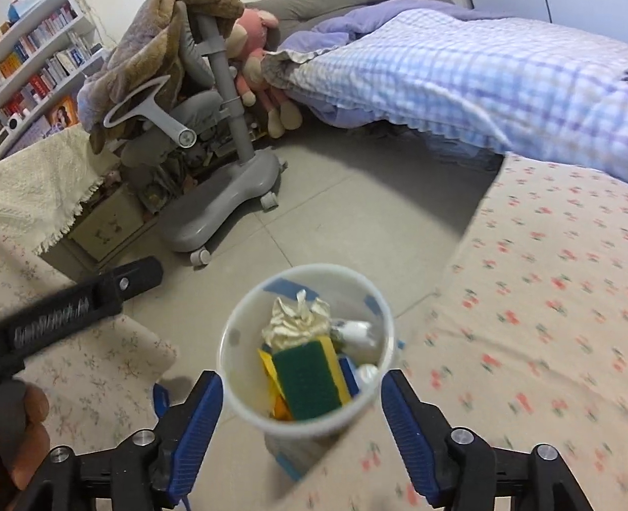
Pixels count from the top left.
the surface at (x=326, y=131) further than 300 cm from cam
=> no
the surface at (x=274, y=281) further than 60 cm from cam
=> no
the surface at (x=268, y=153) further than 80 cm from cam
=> yes
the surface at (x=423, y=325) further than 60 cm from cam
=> no
